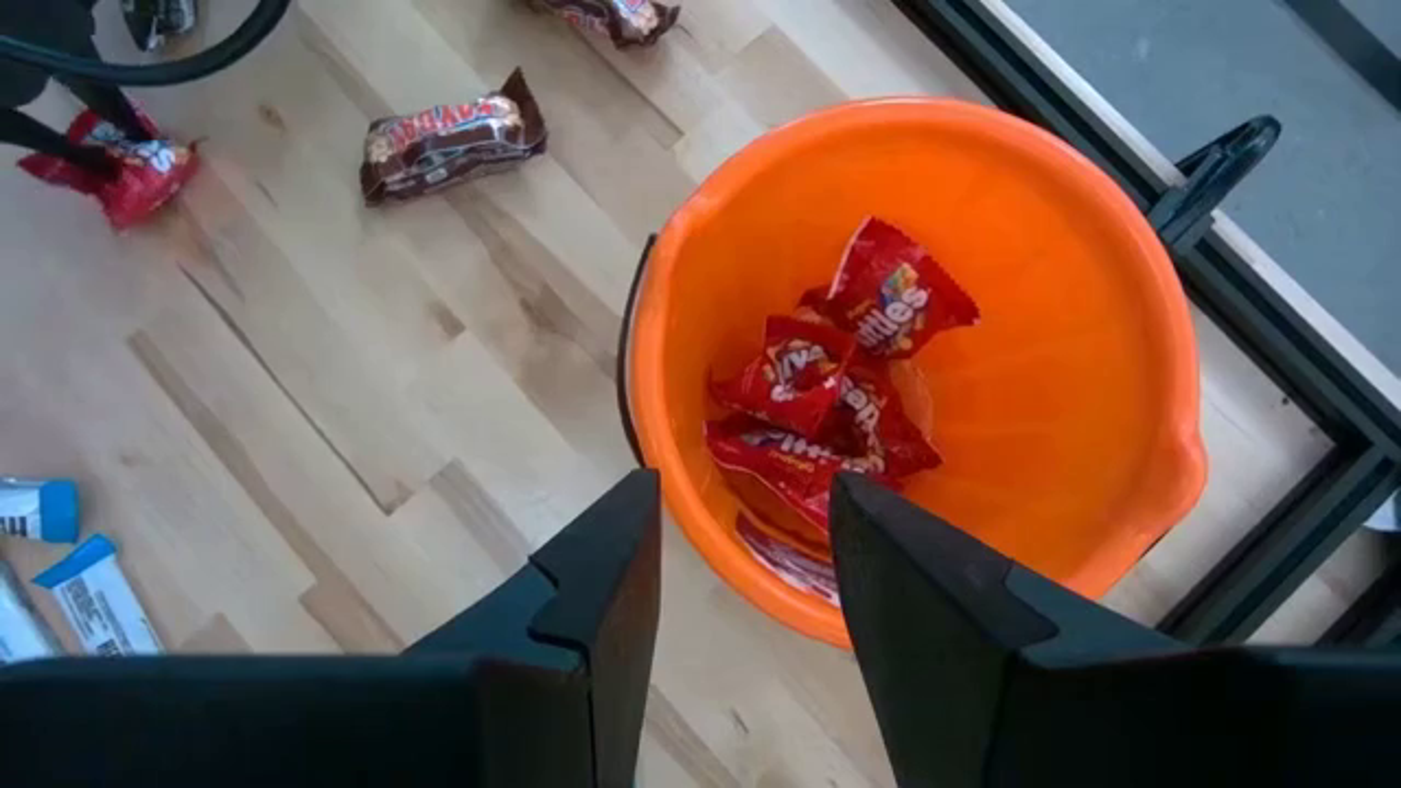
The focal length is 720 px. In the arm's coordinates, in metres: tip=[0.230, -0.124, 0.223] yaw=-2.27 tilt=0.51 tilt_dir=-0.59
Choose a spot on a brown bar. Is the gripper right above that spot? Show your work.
Brown bar: at (447, 132)
Spot straight below the gripper: (752, 502)
Error right in the picture ~ -0.140 m
Error up in the picture ~ 0.170 m
Picture right, in the arm's axes = (cos(yaw), sin(yaw)) = (cos(-2.27), sin(-2.27)) = (-0.644, -0.765)
Picture up, in the arm's axes = (-sin(yaw), cos(yaw)) = (0.765, -0.644)
Move = error right * picture right + error up * picture up = -0.140 * (-0.644, -0.765) + 0.170 * (0.765, -0.644) = (0.220, -0.002) m
Target = tip + move = (0.230, -0.124) + (0.220, -0.002) = (0.450, -0.126) m
Length of the move = sqrt(0.220**2 + (-0.002)**2) = 0.220 m
Lined up (within 0.02 m)? 0.220 >= 0.02, so no
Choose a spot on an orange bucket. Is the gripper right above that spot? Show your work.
Orange bucket: at (1029, 261)
Spot straight below the gripper: (752, 502)
Error right in the picture ~ 0.098 m
Error up in the picture ~ 0.084 m
Picture right, in the arm's axes = (cos(yaw), sin(yaw)) = (cos(-2.27), sin(-2.27)) = (-0.644, -0.765)
Picture up, in the arm's axes = (-sin(yaw), cos(yaw)) = (0.765, -0.644)
Move = error right * picture right + error up * picture up = 0.098 * (-0.644, -0.765) + 0.084 * (0.765, -0.644) = (0.001, -0.129) m
Target = tip + move = (0.230, -0.124) + (0.001, -0.129) = (0.231, -0.253) m
Length of the move = sqrt(0.001**2 + (-0.129)**2) = 0.129 m
Lined up (within 0.02 m)? 0.129 >= 0.02, so no
